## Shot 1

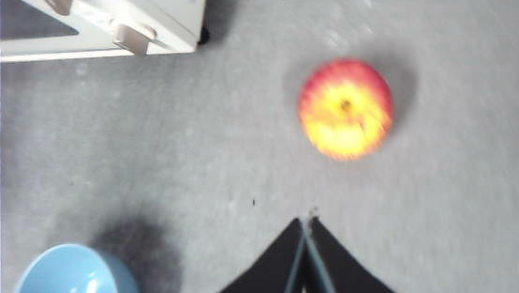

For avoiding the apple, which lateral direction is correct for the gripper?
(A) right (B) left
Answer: (B)
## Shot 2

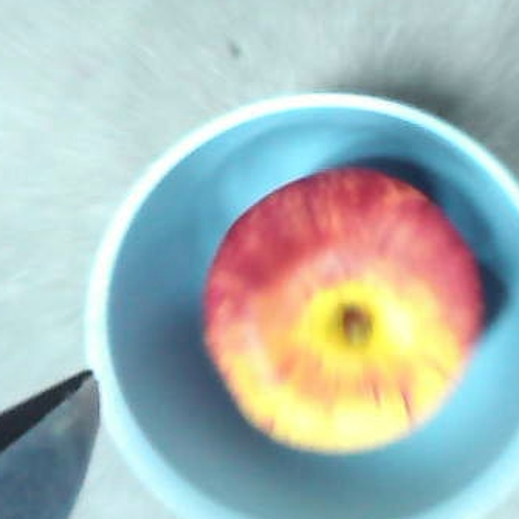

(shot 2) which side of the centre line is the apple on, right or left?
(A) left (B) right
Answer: (B)
